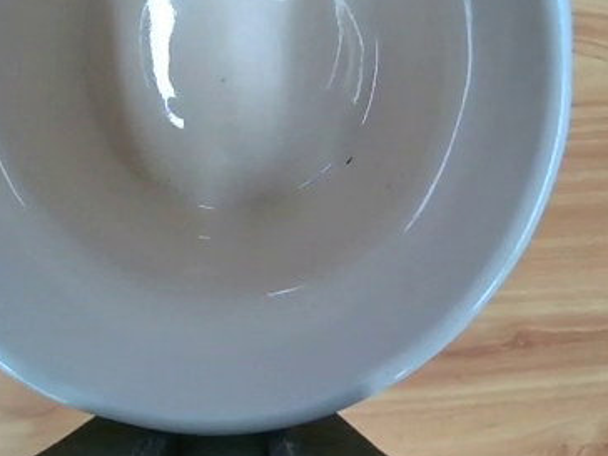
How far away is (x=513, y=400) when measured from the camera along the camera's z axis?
286mm

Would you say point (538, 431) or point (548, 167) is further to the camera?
point (538, 431)

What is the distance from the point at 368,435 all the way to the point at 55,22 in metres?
0.211

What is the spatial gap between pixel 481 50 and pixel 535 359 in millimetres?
223

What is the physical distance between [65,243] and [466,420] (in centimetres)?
22.6

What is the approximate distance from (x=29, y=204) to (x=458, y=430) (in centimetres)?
23.1

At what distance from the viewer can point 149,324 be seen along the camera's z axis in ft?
0.318

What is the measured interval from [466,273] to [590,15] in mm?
233

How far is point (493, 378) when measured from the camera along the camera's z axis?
0.282 metres

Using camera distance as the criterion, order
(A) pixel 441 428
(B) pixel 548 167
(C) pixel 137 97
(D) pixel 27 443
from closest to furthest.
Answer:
(B) pixel 548 167 < (C) pixel 137 97 < (D) pixel 27 443 < (A) pixel 441 428

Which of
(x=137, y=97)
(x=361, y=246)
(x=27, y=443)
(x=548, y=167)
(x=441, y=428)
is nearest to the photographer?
(x=548, y=167)

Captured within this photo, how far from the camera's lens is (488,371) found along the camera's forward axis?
0.924 ft

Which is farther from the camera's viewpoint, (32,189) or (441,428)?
(441,428)

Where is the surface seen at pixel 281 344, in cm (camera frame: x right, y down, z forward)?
(-0.3, 1.7, 9.6)

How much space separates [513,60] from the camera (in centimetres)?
8.8

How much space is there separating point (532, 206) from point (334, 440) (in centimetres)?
4.0

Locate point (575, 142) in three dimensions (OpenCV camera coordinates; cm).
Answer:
(11.4, -3.5, 28.3)

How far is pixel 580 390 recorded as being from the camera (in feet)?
0.965

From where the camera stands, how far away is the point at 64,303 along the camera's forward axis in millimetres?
92

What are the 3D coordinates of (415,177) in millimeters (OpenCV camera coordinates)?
(18, -8, 107)

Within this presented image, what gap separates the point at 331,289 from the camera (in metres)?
0.102

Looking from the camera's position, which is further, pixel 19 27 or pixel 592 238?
pixel 592 238

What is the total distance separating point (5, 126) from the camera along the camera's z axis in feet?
0.326
